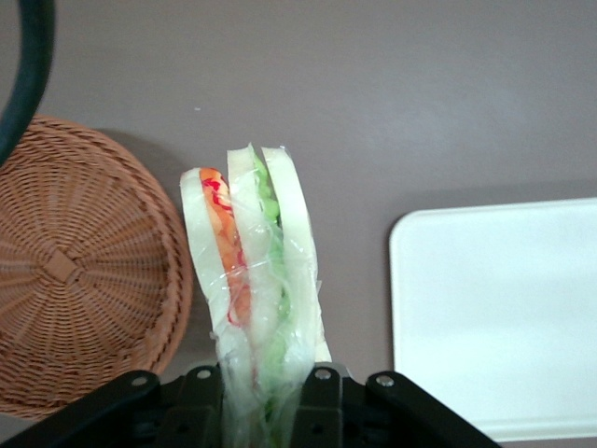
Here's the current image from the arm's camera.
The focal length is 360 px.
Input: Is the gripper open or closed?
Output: The gripper is closed around a wrapped sandwich.
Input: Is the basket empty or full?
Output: The basket is empty.
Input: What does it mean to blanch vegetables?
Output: Boil briefly, then chill in ice water.
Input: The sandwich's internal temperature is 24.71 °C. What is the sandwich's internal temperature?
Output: The sandwich's internal temperature is 24.71 °C.
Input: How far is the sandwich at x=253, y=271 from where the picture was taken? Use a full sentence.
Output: The sandwich at x=253, y=271 sits 13.5 cm from the camera.
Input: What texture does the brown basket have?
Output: The brown basket has a woven wicker texture.
